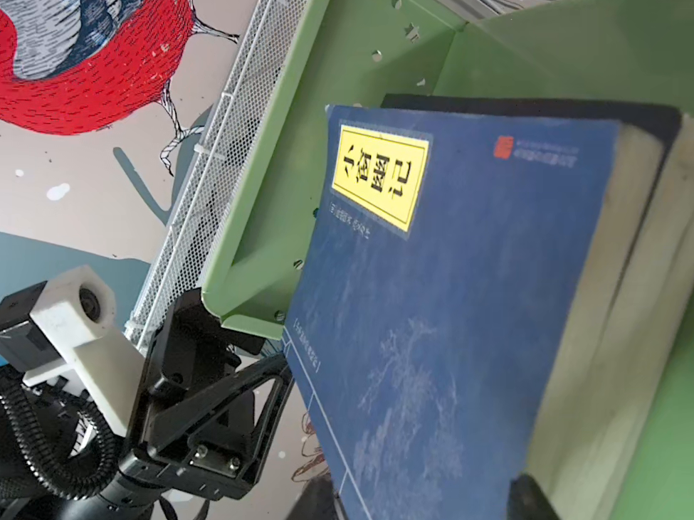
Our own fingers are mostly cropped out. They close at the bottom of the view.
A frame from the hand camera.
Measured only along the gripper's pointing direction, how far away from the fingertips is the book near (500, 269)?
Along where the gripper points, the separation between its tips and the book near (500, 269) is 4.0 centimeters.
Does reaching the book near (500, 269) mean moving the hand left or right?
Aligning the TCP with the book near (500, 269) requires a shift to the right.
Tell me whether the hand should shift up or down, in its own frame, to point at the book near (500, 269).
In the end effector's frame, the vertical direction toward the book near (500, 269) is up.
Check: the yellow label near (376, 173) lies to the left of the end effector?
yes
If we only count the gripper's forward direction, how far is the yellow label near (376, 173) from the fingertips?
In the gripper's forward direction, the gap from the tips to the yellow label near (376, 173) measures 12.0 centimeters.
